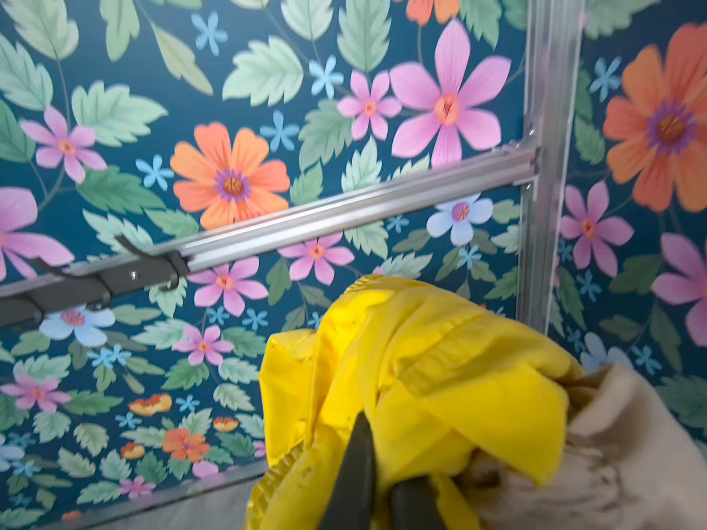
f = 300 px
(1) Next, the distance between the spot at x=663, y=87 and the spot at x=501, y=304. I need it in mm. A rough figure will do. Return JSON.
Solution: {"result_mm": 311}
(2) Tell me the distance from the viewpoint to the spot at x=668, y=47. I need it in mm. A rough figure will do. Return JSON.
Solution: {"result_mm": 189}
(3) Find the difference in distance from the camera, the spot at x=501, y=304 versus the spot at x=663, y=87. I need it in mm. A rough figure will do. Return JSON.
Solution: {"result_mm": 252}
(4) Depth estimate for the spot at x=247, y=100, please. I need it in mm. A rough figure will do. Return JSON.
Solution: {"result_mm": 293}
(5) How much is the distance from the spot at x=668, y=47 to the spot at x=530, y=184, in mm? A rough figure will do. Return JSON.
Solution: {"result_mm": 159}
